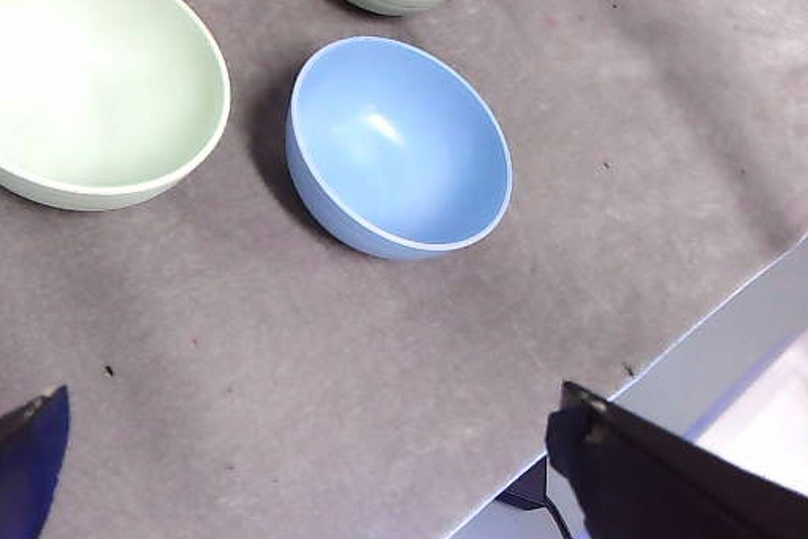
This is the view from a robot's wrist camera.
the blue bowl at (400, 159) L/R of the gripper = right
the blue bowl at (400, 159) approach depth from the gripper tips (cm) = 34.0
